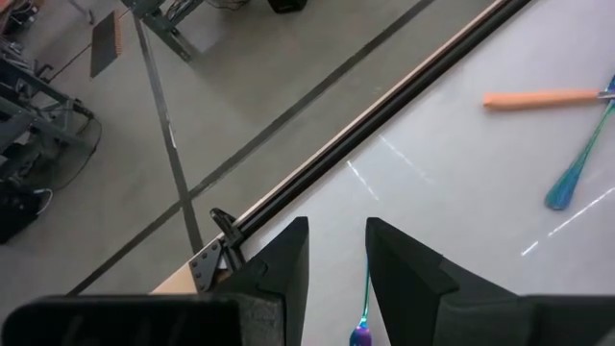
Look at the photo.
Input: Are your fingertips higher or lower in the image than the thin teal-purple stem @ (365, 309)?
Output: higher
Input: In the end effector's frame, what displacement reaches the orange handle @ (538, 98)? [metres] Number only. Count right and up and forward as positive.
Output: (+0.259, +0.017, +0.278)
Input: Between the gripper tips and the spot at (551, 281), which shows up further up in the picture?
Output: the gripper tips
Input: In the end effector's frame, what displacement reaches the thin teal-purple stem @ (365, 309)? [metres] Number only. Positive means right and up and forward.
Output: (+0.051, -0.204, +0.179)
